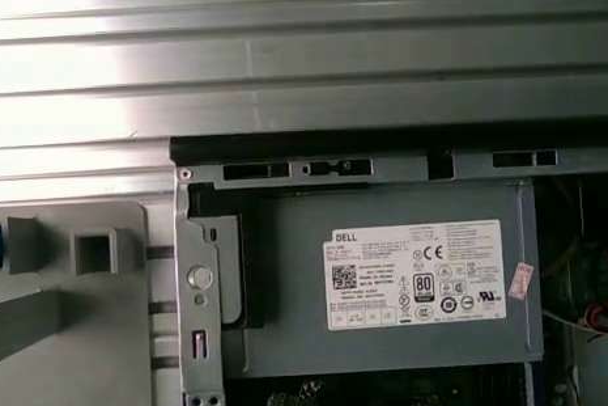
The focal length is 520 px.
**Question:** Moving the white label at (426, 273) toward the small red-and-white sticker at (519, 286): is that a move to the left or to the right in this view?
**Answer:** Right.

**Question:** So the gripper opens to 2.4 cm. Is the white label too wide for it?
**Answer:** Yes.

